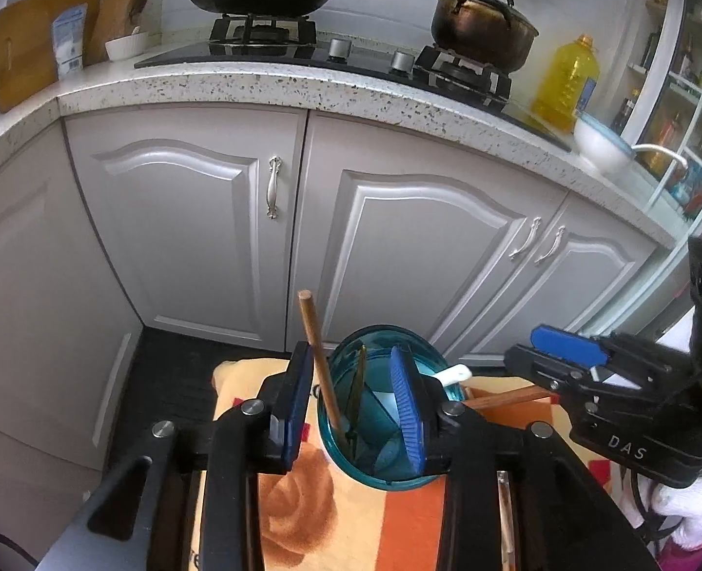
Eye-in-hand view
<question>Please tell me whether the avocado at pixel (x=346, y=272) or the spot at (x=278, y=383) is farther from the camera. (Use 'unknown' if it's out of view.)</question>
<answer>unknown</answer>
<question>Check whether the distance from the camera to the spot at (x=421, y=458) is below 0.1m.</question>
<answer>yes</answer>
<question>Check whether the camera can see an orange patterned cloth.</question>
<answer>yes</answer>
